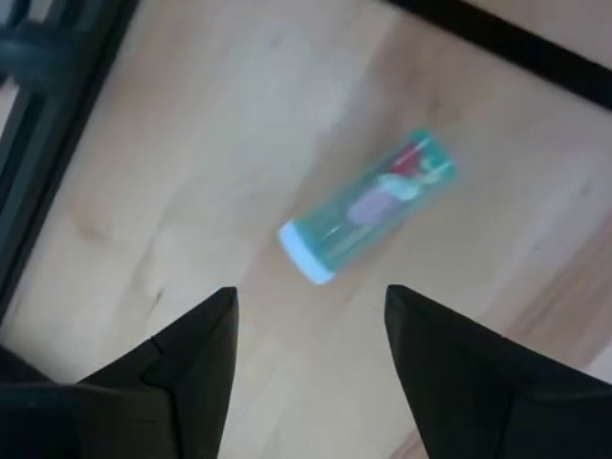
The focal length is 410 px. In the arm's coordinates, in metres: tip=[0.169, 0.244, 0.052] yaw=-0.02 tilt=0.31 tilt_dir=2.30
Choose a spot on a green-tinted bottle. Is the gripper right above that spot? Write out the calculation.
Green-tinted bottle: at (365, 219)
Where the gripper would land: (326, 272)
Error right in the picture ≈ 0.014 m
Error up in the picture ≈ 0.017 m
Picture right, in the arm's axes = (cos(yaw), sin(yaw)) = (cos(-0.02), sin(-0.02)) = (1.000, -0.020)
Picture up, in the arm's axes = (-sin(yaw), cos(yaw)) = (0.020, 1.000)
Move = error right · picture right + error up · picture up = 0.014 · (1.000, -0.020) + 0.017 · (0.020, 1.000) = (0.014, 0.017) m
Goal = tip + move = (0.169, 0.244) + (0.014, 0.017) = (0.183, 0.261) m
Distance to move = √(0.014² + 0.017²) = 0.022 m
Lined up (within 0.02 m)? 0.022 ≥ 0.02, so no
